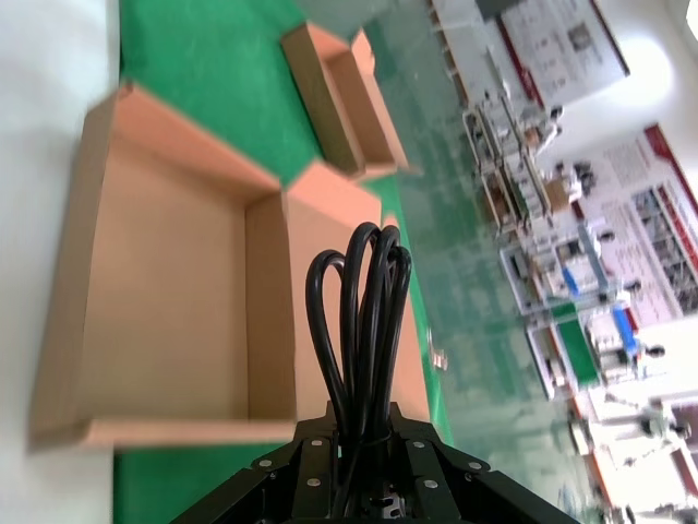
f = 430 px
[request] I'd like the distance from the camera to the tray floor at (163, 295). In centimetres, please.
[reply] 34.0
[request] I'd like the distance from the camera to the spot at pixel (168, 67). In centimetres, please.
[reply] 43.0
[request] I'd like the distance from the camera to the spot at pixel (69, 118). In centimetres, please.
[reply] 32.0
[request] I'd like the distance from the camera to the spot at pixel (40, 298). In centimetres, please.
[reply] 26.4
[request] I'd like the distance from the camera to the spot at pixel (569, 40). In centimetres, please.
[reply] 554.4
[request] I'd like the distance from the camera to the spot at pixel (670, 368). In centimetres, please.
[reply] 447.6
